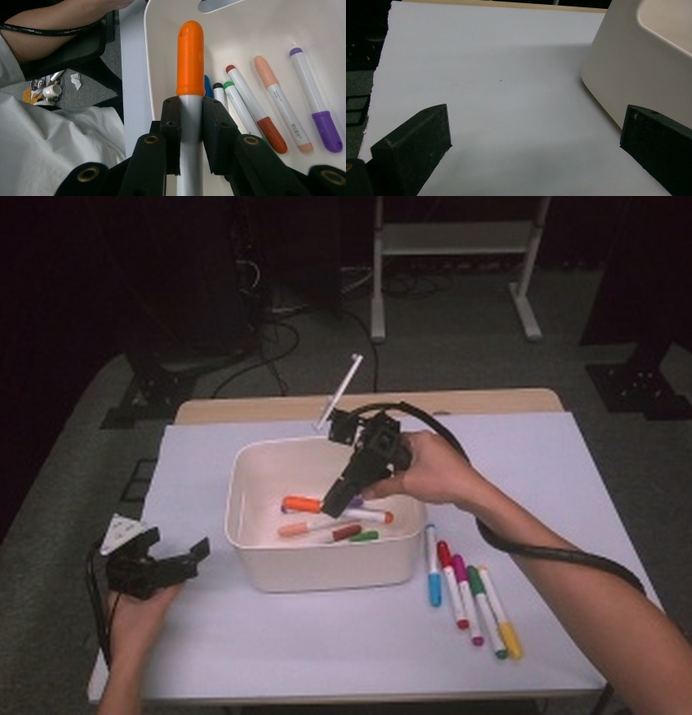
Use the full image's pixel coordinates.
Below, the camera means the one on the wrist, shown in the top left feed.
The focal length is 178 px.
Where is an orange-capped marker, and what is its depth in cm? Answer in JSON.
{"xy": [189, 61], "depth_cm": 10.5}
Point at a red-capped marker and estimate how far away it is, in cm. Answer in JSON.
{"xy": [252, 107], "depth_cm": 23.5}
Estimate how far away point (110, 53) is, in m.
1.282
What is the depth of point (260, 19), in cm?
22.8
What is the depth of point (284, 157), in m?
0.220
